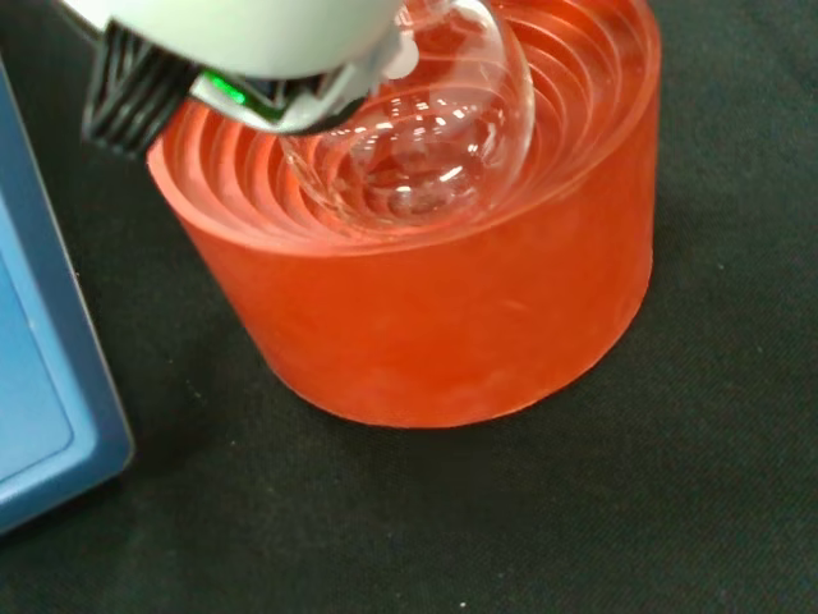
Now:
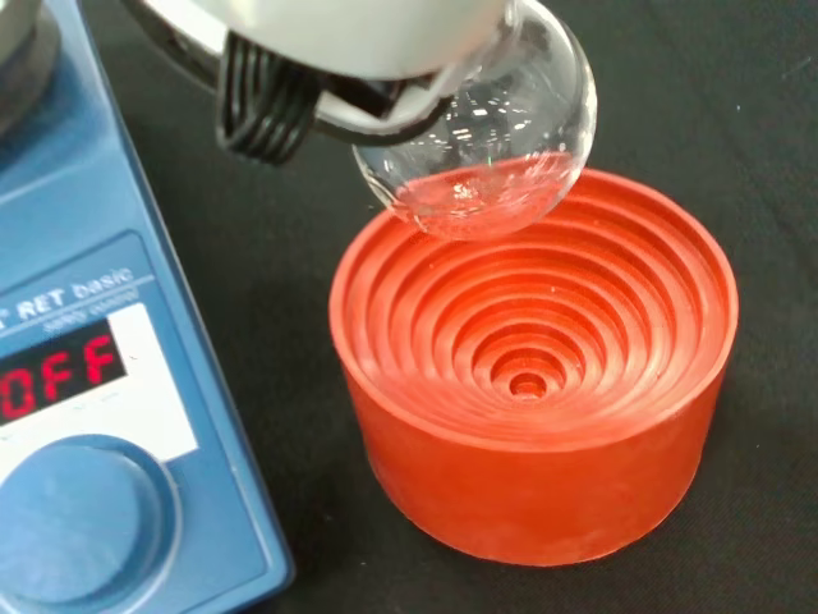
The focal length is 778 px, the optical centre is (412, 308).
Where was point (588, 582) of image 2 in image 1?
[500, 441]
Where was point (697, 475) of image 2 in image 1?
[643, 308]
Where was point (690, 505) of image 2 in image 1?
[633, 344]
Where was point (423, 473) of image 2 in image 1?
[267, 313]
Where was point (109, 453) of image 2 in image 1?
out of view
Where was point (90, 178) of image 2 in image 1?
out of view
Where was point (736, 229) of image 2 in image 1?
[706, 30]
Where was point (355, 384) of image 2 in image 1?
[169, 205]
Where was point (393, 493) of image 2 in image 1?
[266, 357]
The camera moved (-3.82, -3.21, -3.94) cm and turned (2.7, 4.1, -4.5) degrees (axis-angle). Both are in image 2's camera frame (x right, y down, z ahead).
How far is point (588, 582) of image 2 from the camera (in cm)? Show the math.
Same point in image 1: (500, 441)
Lens distortion: small
Corrected for the turn = (500, 441) rotated by (-2.7, -4.1, 4.5) degrees = (432, 483)
Disparity in x = 432 - 588 = -156 px
Pixels from centre = 432 - 412 = 20 px
Depth = (focal length * move right - pixels from centre * move ahead) / disparity = (778 * (-3.82) - 20 * (-3.94)) / (-156) = (-2971.96 - (-78.8)) / (-156) = -2893.16 / (-156) = 18.5 cm
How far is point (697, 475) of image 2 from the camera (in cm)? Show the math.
Same point in image 1: (643, 308)
Lens distortion: small
Corrected for the turn = (643, 308) rotated by (-2.7, -4.1, 4.5) degrees = (582, 360)
Disparity in x = 582 - 697 = -115 px
Pixels from centre = 582 - 412 = 170 px
Depth = (focal length * move right - pixels from centre * move ahead) / disparity = (778 * (-3.82) - 170 * (-3.94)) / (-115) = (-2971.96 - (-669.8)) / (-115) = -2302.16 / (-115) = 20.0 cm
